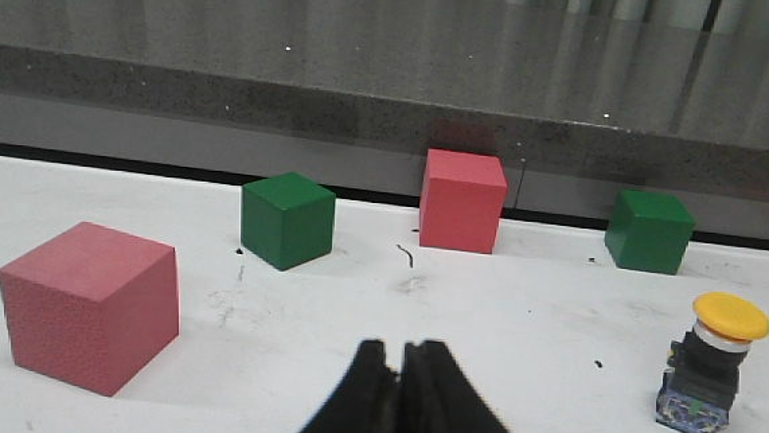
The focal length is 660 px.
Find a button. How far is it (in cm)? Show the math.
Pixel: (713, 363)
Edges: (679, 430), (738, 297)
Size in the image = √((738 - 679)² + (430 - 297)²) = 145 px
Real size ≈ 8.1 cm
Depth = focal length × real size / size in the image = 660 × 8.1 / 145 = 36.9 cm
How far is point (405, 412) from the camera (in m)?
0.114
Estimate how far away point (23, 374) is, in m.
0.343
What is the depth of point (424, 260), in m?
0.504
